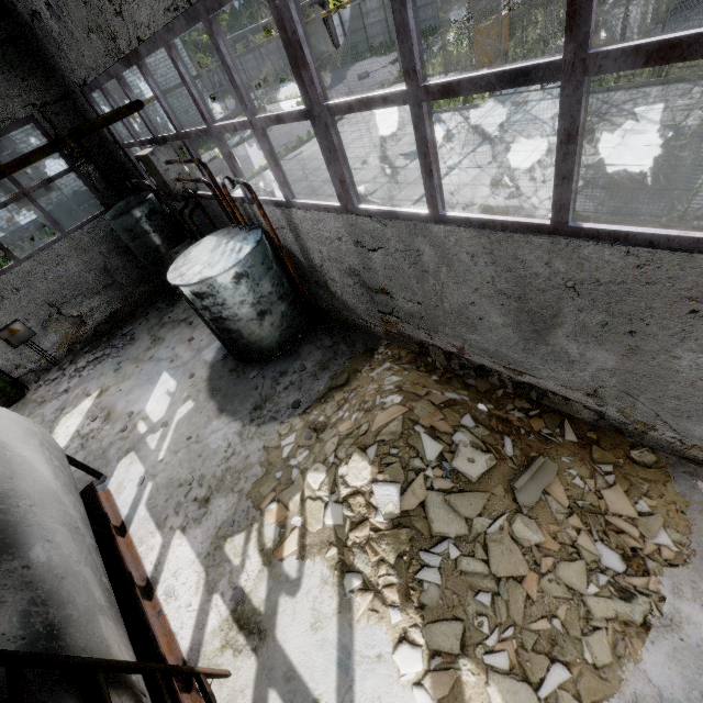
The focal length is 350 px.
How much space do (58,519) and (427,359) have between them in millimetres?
5269

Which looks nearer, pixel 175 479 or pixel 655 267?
pixel 655 267

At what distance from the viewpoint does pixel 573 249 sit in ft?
10.1

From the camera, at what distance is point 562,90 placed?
241cm

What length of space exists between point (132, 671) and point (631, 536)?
473 centimetres

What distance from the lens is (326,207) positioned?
509 cm

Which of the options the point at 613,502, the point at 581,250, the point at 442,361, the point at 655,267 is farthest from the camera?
the point at 442,361

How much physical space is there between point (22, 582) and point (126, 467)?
417 cm

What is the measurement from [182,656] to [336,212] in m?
5.94

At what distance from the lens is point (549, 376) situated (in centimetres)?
439

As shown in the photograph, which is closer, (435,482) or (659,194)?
(435,482)

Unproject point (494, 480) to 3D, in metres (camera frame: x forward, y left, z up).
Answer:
(3.99, -1.63, -1.47)

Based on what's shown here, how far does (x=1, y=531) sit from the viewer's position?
3.14 meters

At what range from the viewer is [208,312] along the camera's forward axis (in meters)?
6.56

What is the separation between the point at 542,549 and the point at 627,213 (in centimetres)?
693

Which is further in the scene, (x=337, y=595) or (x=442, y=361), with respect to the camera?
(x=442, y=361)

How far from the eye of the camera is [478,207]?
9070 millimetres

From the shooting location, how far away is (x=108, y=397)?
846 cm

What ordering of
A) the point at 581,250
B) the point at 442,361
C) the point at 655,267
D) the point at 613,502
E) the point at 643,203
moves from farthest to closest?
1. the point at 643,203
2. the point at 442,361
3. the point at 613,502
4. the point at 581,250
5. the point at 655,267

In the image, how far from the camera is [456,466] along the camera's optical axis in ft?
13.3

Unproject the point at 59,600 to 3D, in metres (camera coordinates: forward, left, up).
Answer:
(2.91, 2.41, -2.06)

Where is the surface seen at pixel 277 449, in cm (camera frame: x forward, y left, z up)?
(577, 122, -161)

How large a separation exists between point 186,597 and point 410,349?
193 inches
